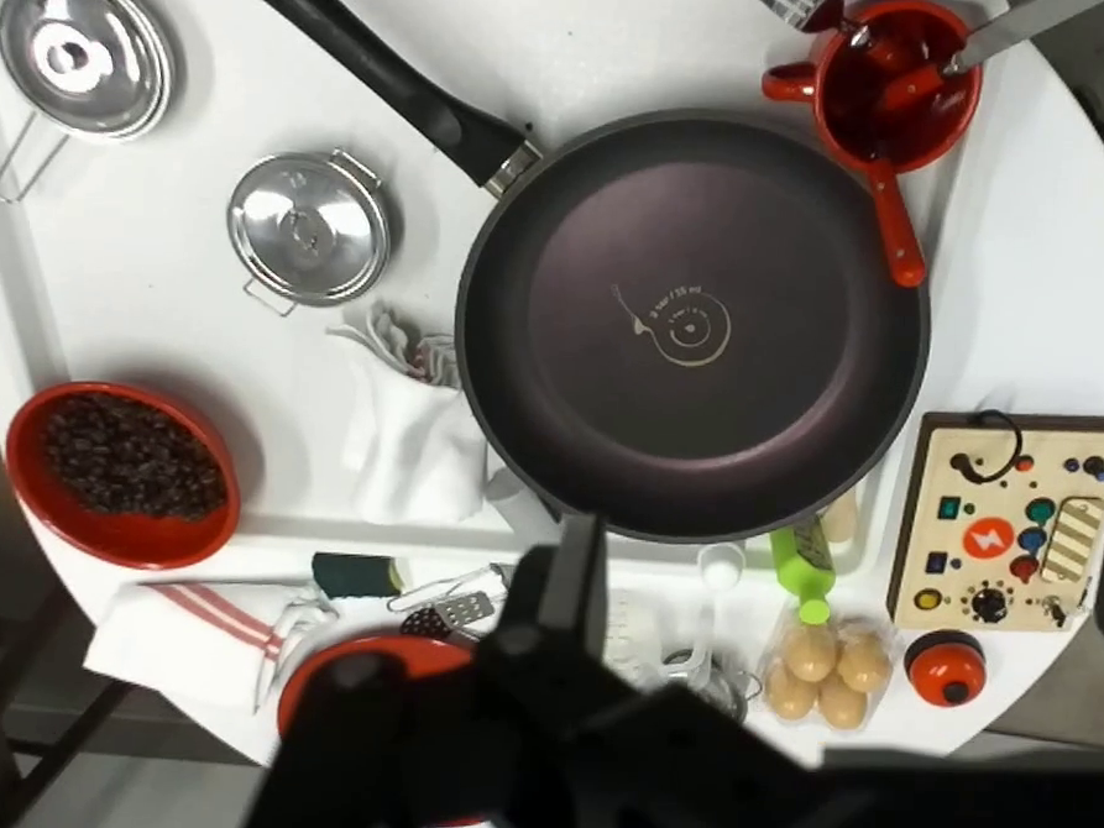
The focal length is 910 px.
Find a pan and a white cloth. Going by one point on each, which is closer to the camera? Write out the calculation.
Pan: pixel (696, 331), depth ~ 65.0 cm
White cloth: pixel (197, 640), depth ~ 76.9 cm
Comparison: 65.0 < 76.9
Closer: pan
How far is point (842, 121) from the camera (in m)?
0.535
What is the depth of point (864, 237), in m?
0.594
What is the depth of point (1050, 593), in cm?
72.1
